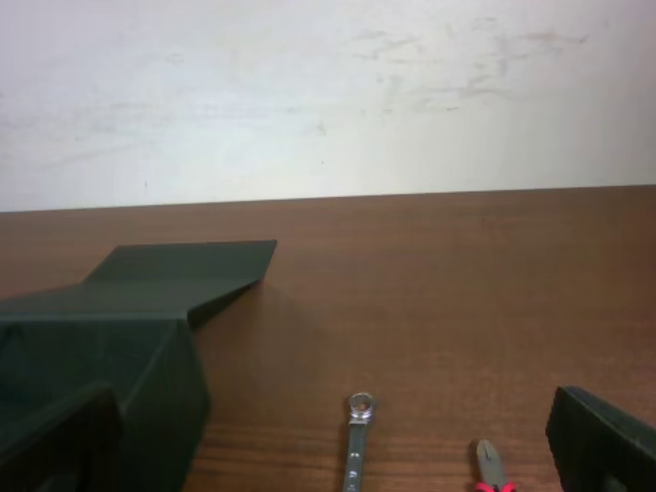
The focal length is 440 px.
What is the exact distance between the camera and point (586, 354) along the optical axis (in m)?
0.348

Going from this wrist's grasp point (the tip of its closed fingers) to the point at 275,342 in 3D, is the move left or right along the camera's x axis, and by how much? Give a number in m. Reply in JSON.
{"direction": "left", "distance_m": 0.047}

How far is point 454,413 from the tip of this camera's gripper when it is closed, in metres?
0.252

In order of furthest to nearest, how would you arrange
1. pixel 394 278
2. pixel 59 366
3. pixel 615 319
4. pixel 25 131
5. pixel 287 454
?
pixel 25 131 > pixel 394 278 > pixel 615 319 > pixel 59 366 > pixel 287 454

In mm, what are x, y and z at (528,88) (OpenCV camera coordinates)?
(251, -198, 548)

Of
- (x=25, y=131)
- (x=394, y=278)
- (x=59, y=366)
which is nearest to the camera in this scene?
(x=59, y=366)

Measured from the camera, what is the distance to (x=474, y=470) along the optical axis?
0.279 m

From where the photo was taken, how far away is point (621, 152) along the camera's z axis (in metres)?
0.575

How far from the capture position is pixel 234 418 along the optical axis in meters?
0.330

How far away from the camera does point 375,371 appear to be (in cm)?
35.6

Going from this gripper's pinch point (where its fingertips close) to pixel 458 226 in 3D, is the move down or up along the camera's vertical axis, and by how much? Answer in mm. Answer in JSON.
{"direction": "up", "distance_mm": 59}

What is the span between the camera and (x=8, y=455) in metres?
0.065

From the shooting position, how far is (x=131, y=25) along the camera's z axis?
0.556 m

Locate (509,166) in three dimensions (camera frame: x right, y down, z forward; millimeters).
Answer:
(248, -109, 601)

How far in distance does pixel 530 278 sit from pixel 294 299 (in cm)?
23.7

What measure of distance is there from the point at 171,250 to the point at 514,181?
0.465 metres

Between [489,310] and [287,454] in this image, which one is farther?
[489,310]

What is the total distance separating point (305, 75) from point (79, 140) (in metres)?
0.343

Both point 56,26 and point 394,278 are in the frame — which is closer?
point 394,278

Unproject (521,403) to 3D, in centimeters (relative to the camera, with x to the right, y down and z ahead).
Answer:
(13.9, 11.4, 31.6)

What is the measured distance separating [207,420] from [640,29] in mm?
616

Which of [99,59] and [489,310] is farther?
[99,59]

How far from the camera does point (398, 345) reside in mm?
378

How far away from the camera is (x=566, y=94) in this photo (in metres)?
0.548

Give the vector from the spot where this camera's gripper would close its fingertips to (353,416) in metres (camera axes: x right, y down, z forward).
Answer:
(0.017, 0.087, 0.222)

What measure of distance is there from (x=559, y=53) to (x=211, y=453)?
564mm

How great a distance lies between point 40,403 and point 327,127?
0.441 m
